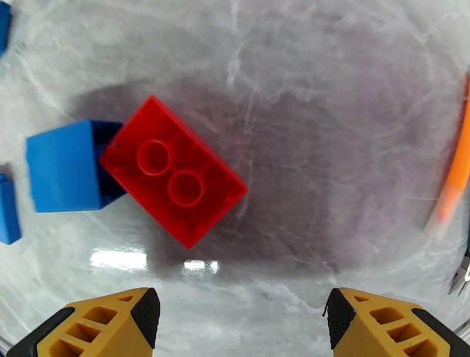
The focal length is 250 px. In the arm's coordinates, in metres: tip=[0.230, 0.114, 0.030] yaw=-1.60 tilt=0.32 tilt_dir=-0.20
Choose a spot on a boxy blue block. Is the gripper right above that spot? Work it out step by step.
Boxy blue block: at (64, 167)
Where the gripper would land: (243, 271)
Error right in the picture ~ -0.066 m
Error up in the picture ~ 0.056 m
Picture right, in the arm's axes = (cos(yaw), sin(yaw)) = (cos(-1.60), sin(-1.60)) = (-0.029, -1.000)
Picture up, in the arm's axes = (-sin(yaw), cos(yaw)) = (1.000, -0.029)
Move = error right * picture right + error up * picture up = -0.066 * (-0.029, -1.000) + 0.056 * (1.000, -0.029) = (0.058, 0.064) m
Target = tip + move = (0.230, 0.114) + (0.058, 0.064) = (0.288, 0.178) m
Distance to move = sqrt(0.058**2 + 0.064**2) = 0.086 m
Lined up (within 0.02 m)? 0.086 >= 0.02, so no
